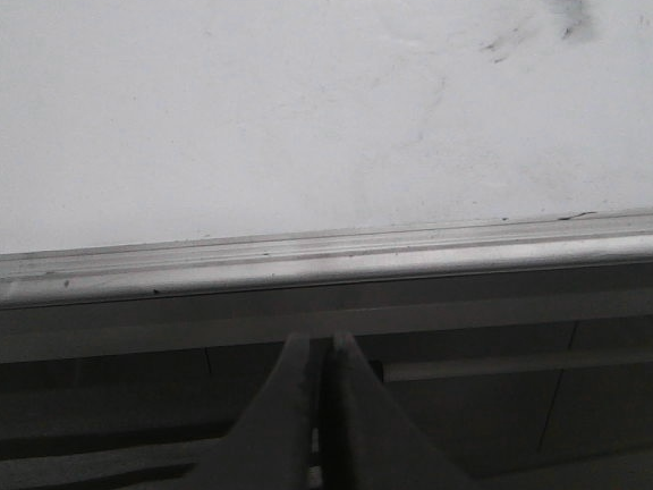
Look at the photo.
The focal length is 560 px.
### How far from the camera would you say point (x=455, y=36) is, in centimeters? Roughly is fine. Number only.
22

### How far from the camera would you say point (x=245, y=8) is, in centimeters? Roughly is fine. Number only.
22

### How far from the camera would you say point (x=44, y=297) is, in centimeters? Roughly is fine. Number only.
20

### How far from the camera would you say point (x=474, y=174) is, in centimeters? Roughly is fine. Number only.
22

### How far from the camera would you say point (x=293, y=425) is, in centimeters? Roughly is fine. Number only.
8

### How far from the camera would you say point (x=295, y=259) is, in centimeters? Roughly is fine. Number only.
21

